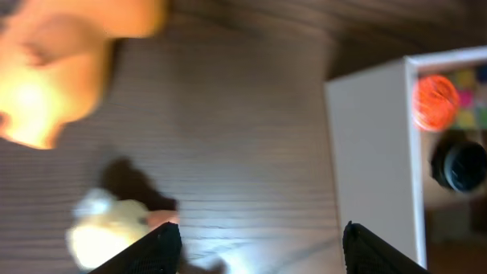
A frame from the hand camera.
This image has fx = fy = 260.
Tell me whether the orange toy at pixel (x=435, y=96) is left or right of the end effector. Right.
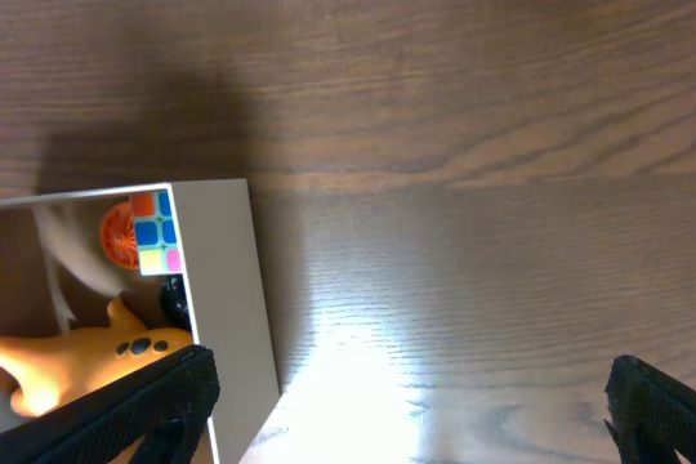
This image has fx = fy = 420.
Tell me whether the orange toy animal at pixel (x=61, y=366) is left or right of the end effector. Left.
